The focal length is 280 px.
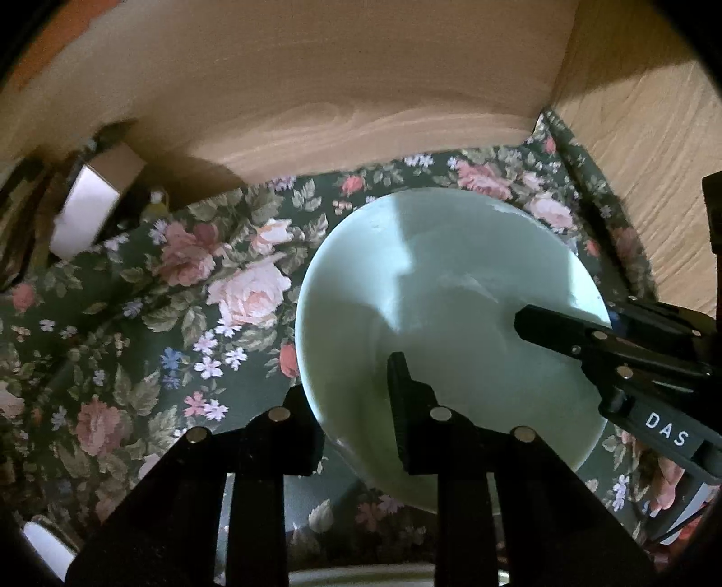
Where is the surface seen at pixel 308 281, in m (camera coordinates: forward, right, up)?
(0.103, -0.019, 0.003)

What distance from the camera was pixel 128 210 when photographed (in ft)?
0.435

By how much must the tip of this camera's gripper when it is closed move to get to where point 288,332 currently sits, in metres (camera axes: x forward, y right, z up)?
(0.024, -0.041, 0.011)

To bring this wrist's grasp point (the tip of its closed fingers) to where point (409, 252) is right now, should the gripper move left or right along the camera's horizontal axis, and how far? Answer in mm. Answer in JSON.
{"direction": "right", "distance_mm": 26}

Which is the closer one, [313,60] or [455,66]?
[313,60]

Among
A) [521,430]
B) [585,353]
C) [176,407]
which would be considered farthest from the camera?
[176,407]

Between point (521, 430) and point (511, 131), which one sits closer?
point (521, 430)

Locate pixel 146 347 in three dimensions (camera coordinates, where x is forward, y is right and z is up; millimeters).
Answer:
(142, -142, -38)

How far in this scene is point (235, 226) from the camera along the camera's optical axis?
0.191m

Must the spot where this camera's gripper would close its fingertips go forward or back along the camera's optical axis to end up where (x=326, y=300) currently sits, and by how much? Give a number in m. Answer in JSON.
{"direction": "back", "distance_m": 0.019}

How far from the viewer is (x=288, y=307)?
163 mm

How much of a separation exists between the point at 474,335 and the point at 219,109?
230 mm

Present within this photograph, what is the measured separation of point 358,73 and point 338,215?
0.120 meters

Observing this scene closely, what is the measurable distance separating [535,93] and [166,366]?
17.03 inches

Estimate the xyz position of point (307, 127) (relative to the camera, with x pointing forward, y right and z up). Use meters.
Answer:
(0.198, -0.043, 0.135)

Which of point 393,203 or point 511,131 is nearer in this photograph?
point 393,203

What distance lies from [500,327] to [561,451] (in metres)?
0.079

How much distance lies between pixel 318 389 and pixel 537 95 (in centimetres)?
36.7

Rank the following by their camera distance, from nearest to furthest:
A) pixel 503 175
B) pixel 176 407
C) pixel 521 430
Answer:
pixel 521 430
pixel 176 407
pixel 503 175

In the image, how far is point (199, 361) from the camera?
0.464 ft

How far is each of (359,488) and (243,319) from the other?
0.381 ft

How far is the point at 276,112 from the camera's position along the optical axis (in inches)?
6.95

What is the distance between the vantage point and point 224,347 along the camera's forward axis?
0.485 ft

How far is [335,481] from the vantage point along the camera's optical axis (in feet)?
0.380

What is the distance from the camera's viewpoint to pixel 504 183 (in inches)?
9.60

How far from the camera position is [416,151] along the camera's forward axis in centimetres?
25.2

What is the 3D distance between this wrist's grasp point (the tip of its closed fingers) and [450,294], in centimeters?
6.5
